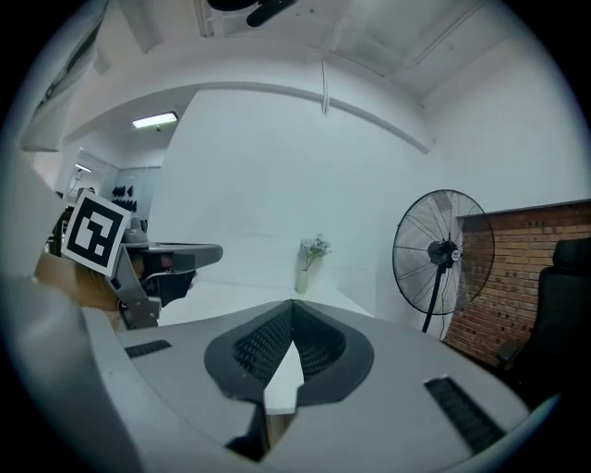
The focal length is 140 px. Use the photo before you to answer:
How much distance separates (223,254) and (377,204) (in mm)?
1031

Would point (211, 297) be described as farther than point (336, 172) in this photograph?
No

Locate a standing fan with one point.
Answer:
(441, 255)

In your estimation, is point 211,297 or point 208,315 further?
point 211,297

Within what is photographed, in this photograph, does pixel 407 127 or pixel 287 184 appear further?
pixel 407 127

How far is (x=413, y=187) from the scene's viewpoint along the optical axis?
0.976m

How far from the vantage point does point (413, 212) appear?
68.1 centimetres

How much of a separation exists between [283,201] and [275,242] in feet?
0.766

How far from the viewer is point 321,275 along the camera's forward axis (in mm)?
787

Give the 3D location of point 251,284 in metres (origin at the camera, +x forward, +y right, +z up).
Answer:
(0.718, -0.233, -0.278)

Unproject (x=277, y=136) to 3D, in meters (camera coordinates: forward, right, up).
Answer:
(0.791, -0.108, 0.625)

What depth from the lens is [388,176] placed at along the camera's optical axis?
925 millimetres

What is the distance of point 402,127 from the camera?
0.937m

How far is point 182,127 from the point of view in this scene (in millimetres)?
680

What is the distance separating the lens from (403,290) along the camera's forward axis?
0.670 metres

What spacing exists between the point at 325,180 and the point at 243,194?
50.0cm

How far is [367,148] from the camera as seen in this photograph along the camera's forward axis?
2.979 ft

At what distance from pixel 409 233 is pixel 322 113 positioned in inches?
41.44
